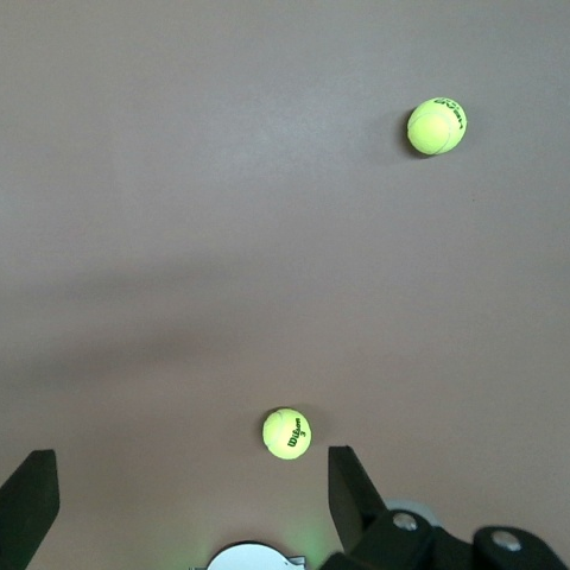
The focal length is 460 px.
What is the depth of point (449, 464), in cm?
70.6
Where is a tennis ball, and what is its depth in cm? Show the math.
Position in the image: (438, 119)
Endpoints: (428, 101), (445, 151)
Span in pixels = sqrt((445 - 428)**2 + (151 - 101)**2) = 53 px
Actual span ~ 6.3 cm
Depth = focal length * actual span / span in pixels = 460 * 6.3 / 53 = 54.7 cm
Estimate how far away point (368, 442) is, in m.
0.699
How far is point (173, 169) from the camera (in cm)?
61.4
